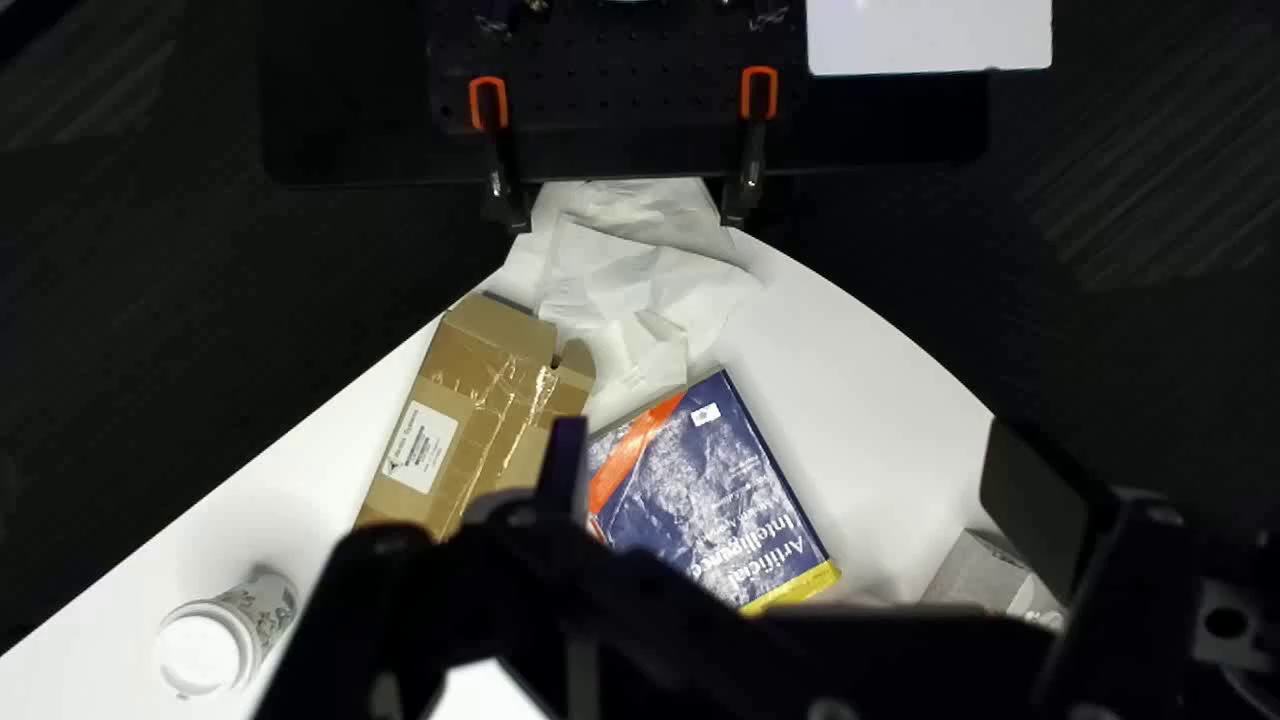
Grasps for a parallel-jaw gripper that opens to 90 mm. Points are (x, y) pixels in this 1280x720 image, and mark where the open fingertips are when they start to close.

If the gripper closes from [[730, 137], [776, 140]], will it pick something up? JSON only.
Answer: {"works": true}

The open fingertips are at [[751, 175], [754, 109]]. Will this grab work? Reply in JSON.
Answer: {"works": false, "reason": "too_narrow"}

